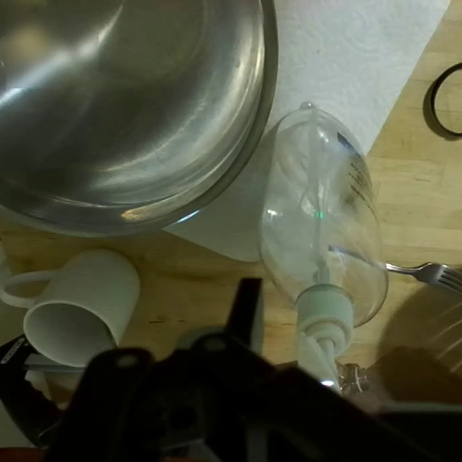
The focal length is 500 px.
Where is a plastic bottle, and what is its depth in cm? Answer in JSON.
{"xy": [319, 218], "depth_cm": 29.5}
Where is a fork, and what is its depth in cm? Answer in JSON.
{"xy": [435, 274], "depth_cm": 51.2}
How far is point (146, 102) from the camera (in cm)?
41.0
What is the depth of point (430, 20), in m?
0.38
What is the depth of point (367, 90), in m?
0.41
